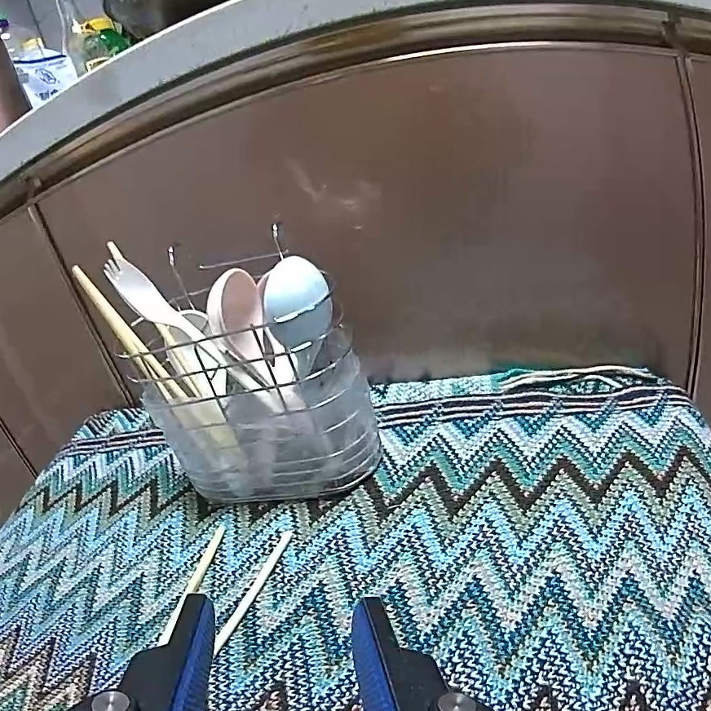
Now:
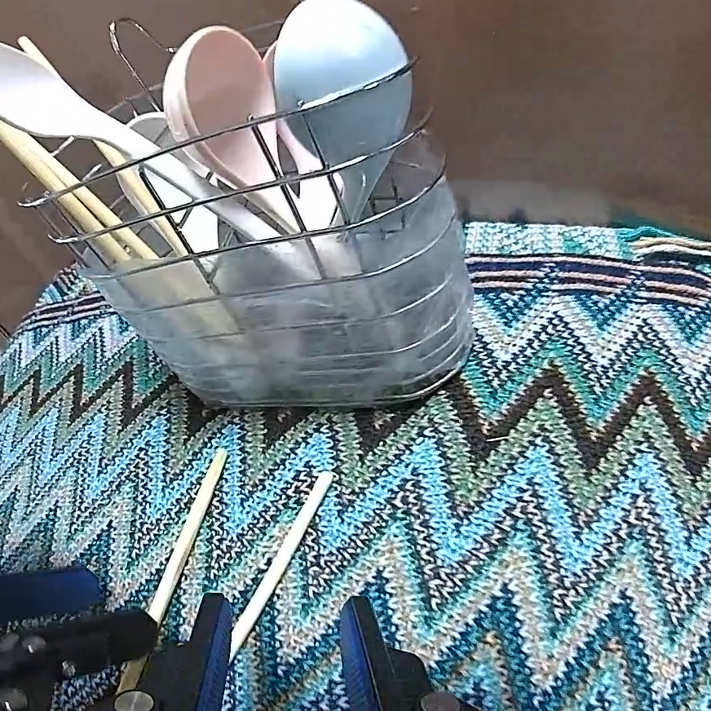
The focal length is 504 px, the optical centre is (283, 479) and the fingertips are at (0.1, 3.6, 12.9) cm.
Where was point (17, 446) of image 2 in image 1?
[64, 532]
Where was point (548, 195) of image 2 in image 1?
[444, 357]
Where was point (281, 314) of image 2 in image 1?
[263, 433]
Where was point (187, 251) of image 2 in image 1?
[213, 394]
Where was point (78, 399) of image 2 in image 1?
[115, 502]
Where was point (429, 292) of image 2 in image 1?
[345, 418]
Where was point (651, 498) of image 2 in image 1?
[492, 525]
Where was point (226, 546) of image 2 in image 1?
[224, 578]
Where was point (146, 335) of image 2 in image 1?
[175, 451]
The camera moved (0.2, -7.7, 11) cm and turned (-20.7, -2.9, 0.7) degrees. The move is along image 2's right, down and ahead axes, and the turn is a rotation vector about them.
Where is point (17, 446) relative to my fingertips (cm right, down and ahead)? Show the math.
Same point in image 1: (64, 532)
Lens distortion: too large to triangulate
Depth by eye ≈ 28.4 cm
Right of the camera ≈ -16.7 cm
Down from the camera ≈ -2.1 cm
Offset = (right, down, depth) - fingertips = (-16.7, -2.1, 28.4) - (0.1, 3.6, 12.9) = (-16.8, -5.7, 15.5) cm
Would the fingertips close on that exact spot? no
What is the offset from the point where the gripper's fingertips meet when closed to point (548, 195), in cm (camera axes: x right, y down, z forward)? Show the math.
Same point in image 1: (444, 357)
Lens distortion: too large to triangulate
Depth by eye ≈ 22.2 cm
Right of the camera ≈ 15.0 cm
Down from the camera ≈ -16.1 cm
Offset = (right, down, depth) - fingertips = (15.0, -16.1, 22.2) - (0.1, 3.6, 12.9) = (14.9, -19.7, 9.3) cm
Would the fingertips close on that exact spot? no
